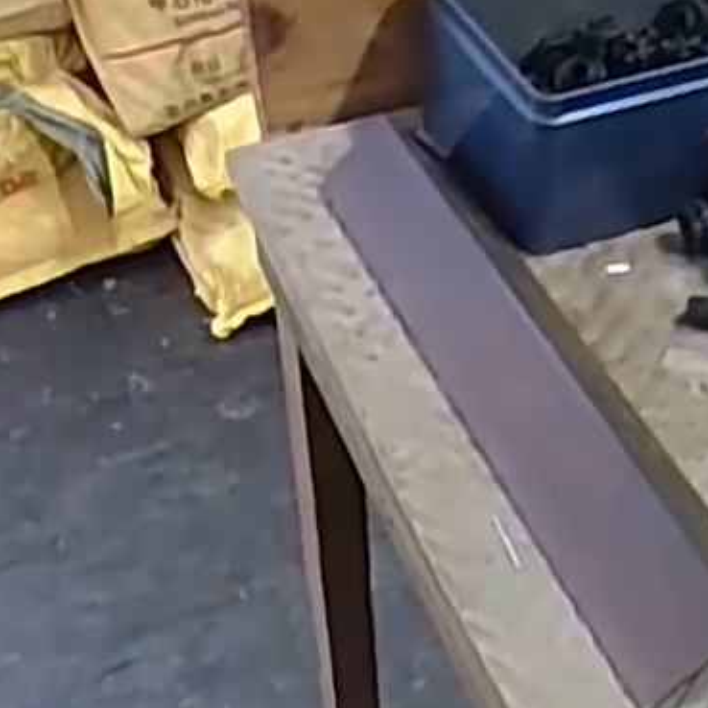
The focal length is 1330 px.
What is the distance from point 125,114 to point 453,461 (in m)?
1.315

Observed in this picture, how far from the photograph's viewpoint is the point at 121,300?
176.0 cm

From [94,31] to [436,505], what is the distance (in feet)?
4.298

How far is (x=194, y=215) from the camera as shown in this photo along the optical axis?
174.7 centimetres

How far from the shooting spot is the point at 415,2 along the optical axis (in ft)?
1.671

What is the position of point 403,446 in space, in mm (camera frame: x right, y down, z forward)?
(15, 28, 397)

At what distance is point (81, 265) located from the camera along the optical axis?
1.781 meters

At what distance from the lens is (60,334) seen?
5.677 feet

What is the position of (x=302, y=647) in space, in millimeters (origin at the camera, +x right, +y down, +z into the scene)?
(-52, 293, 1315)

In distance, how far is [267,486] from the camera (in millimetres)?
1478

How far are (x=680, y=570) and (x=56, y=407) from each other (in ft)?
4.438

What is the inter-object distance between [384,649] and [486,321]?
0.954 meters

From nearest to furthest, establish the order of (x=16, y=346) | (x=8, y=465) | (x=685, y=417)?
(x=685, y=417)
(x=8, y=465)
(x=16, y=346)

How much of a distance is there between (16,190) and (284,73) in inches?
49.89

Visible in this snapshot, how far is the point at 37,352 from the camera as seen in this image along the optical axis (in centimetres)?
173.2

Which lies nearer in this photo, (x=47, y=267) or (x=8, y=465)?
(x=8, y=465)

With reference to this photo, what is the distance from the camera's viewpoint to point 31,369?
170.6 centimetres

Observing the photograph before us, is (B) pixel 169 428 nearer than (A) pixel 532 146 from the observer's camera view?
No

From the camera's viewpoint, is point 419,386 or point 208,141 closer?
point 419,386

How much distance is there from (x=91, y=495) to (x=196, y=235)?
40.0 centimetres

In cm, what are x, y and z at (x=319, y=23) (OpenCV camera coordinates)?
(-1.3, -12.3, 50.5)

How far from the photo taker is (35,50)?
1657 mm

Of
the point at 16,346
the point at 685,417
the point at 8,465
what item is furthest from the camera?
the point at 16,346
